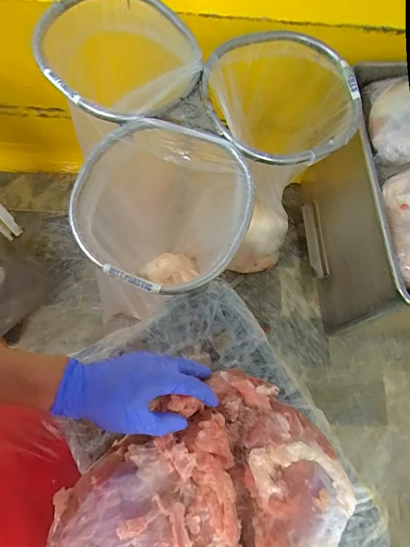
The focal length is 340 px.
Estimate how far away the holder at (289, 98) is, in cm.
70.0
